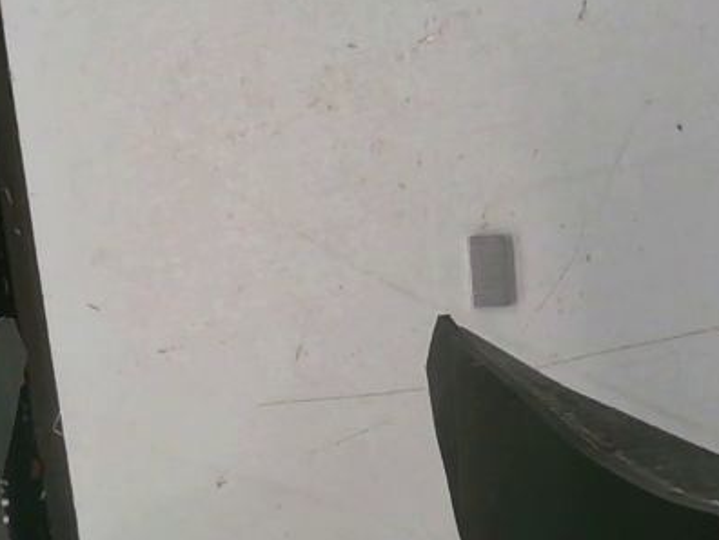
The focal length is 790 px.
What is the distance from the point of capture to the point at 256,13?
321 millimetres

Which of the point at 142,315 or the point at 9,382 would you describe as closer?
the point at 9,382

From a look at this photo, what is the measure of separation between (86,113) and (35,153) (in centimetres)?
3.2

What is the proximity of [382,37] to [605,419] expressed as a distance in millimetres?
234

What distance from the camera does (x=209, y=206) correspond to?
32.3cm

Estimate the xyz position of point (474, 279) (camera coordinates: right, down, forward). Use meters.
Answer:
(0.041, 0.003, 0.300)

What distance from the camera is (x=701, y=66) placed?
11.31 inches

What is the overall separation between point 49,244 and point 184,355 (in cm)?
8.3

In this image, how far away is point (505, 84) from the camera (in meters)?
0.300

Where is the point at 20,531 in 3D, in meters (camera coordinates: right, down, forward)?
(-0.154, 0.120, 0.339)

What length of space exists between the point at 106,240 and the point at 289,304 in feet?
0.291

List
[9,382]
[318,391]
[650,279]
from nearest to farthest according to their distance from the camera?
1. [9,382]
2. [650,279]
3. [318,391]

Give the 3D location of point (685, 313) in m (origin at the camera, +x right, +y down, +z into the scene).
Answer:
(0.109, 0.015, 0.287)

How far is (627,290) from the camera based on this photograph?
0.291 metres

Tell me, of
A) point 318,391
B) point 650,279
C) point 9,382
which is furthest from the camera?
point 318,391

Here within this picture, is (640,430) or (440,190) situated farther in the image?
(440,190)

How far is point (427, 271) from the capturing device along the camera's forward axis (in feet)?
0.998

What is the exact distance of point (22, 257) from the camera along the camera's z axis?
0.348 meters

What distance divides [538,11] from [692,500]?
0.253m

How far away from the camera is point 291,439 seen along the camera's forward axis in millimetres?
313

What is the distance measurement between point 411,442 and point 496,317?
0.187ft

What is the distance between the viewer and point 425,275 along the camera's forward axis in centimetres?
30.4
